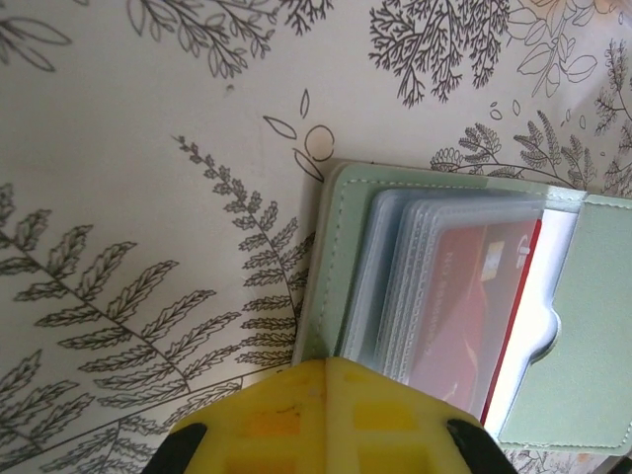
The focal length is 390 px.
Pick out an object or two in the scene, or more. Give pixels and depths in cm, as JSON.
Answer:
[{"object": "red card", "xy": [474, 306], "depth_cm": 10.9}]

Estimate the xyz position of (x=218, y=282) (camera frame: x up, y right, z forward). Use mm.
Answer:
(-9, -19, 74)

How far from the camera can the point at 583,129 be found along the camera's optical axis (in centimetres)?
14.4

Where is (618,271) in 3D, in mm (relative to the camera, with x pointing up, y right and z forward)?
(-12, 110, 140)

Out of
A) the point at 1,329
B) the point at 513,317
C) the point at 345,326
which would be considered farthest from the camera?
the point at 513,317

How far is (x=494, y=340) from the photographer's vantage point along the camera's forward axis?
12.0 cm

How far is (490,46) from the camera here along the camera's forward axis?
0.100m

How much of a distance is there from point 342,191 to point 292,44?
0.098ft

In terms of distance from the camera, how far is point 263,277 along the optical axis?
80 mm

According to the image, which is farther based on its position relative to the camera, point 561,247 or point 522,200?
point 561,247

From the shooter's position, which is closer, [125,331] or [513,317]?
[125,331]

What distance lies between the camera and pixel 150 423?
75 mm

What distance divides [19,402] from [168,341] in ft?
0.076

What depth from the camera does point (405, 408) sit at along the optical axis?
0.228ft

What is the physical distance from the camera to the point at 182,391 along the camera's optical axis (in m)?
0.077

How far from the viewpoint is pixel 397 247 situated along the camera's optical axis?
0.301ft

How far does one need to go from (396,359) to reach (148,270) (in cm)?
6.5

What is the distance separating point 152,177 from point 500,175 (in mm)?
102
